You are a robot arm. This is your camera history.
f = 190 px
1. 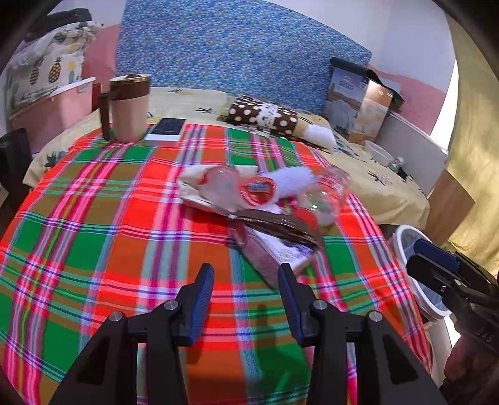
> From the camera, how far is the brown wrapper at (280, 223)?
~17.1 centimeters.
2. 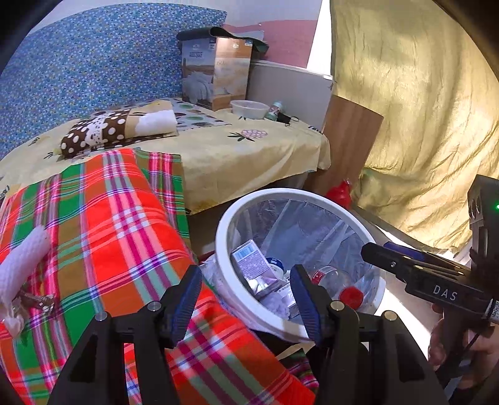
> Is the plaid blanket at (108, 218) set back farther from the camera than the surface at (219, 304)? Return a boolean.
True
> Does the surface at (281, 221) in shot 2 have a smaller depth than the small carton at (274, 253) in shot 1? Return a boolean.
False
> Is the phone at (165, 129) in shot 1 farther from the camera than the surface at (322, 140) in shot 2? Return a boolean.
False
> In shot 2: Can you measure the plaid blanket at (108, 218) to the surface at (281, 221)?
~28.0 centimeters.
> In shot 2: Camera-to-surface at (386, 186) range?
~80.5 centimeters.
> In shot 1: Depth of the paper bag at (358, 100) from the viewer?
~90.3 centimeters.
